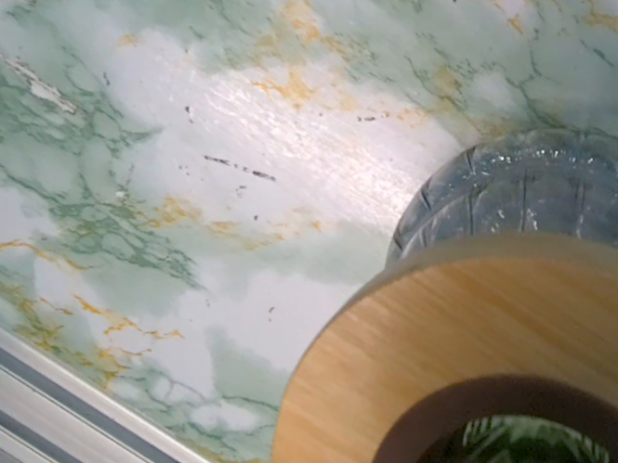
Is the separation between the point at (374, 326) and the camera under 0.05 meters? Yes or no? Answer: no
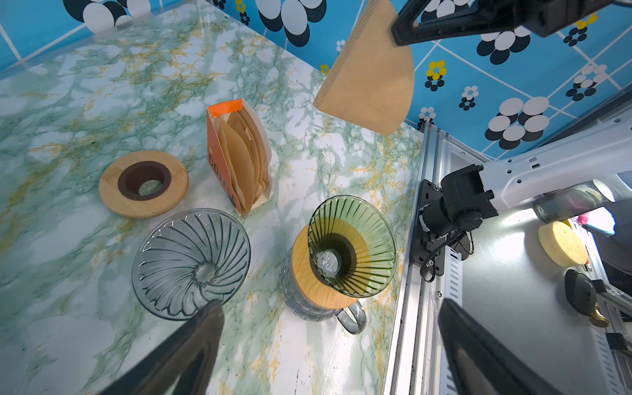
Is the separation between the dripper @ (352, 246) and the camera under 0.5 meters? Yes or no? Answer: yes
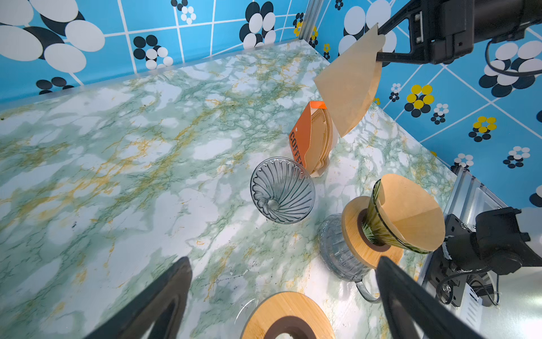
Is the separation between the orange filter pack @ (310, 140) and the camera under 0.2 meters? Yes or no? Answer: no
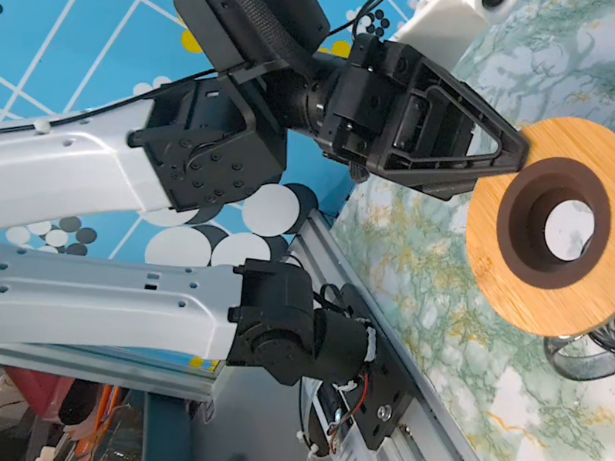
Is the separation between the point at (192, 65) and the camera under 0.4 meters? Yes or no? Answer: no
